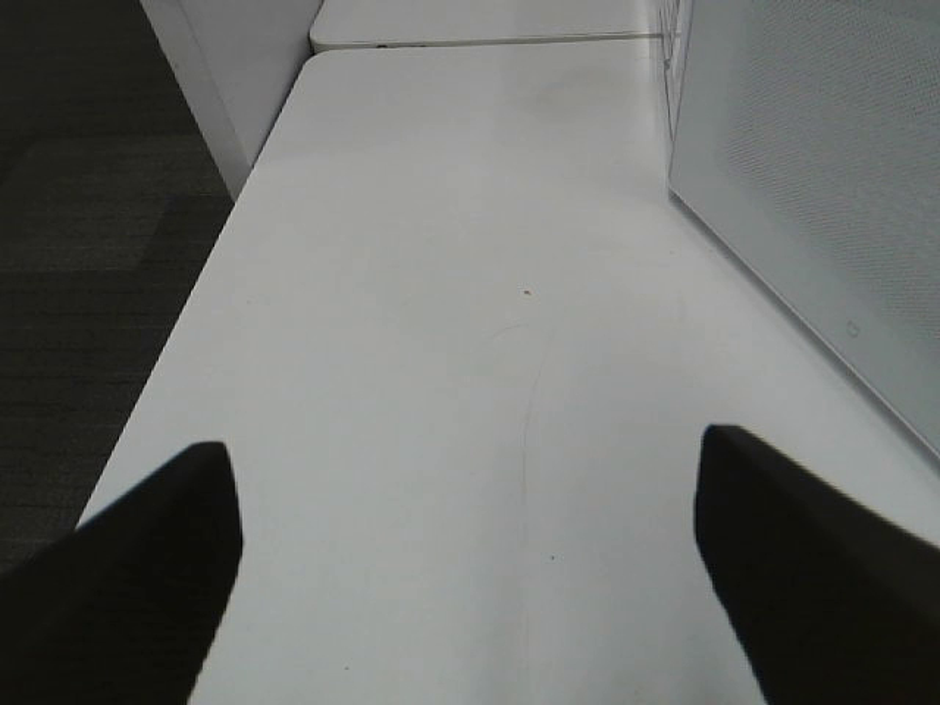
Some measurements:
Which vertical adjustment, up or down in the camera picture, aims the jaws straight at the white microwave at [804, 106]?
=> Up
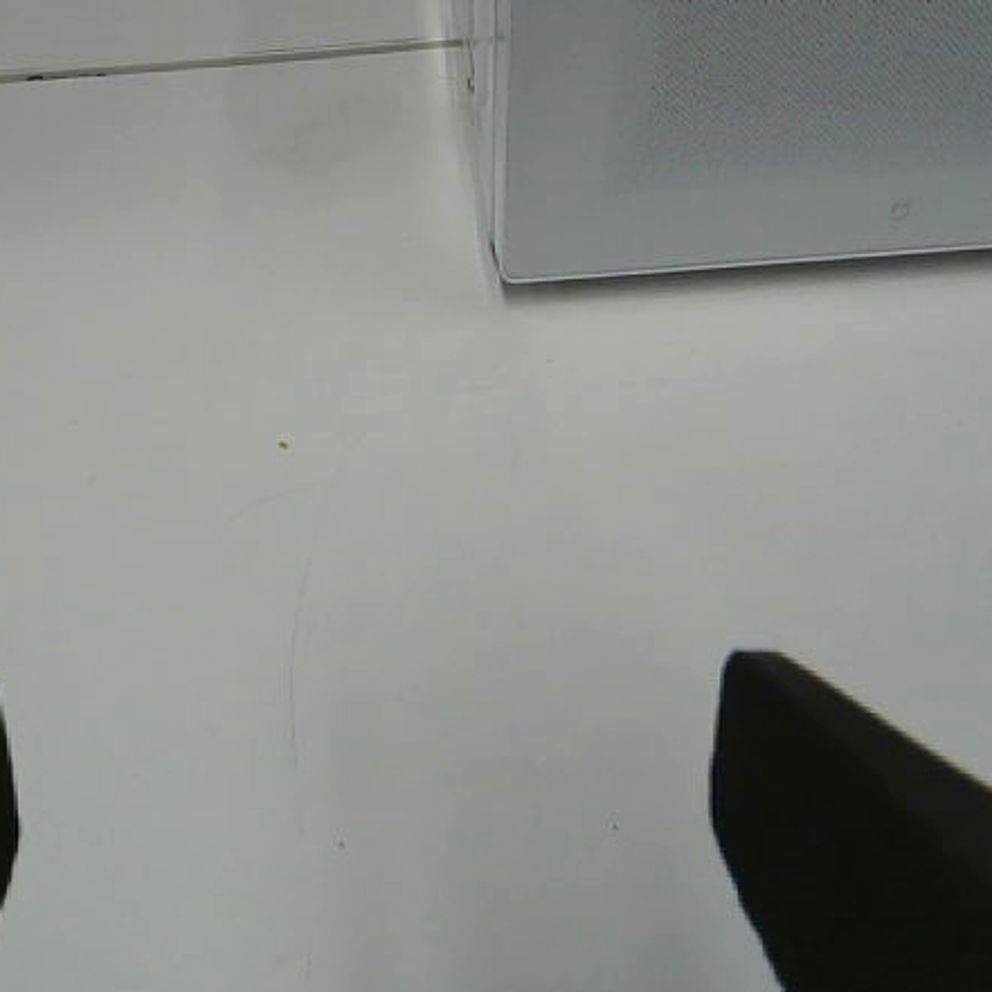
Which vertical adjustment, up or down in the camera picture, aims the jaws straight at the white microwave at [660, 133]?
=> Up
